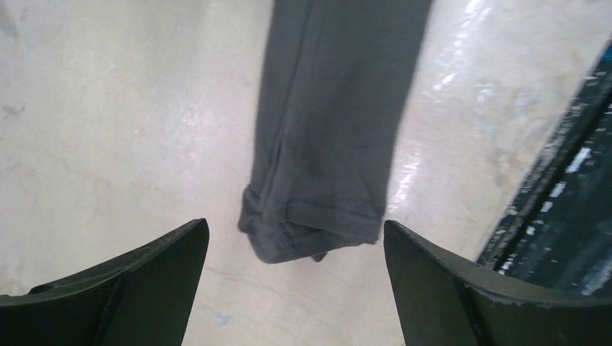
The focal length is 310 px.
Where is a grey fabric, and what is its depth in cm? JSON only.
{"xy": [345, 42], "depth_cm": 19.2}
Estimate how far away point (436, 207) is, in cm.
22.9
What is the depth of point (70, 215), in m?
0.256
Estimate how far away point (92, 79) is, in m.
0.215
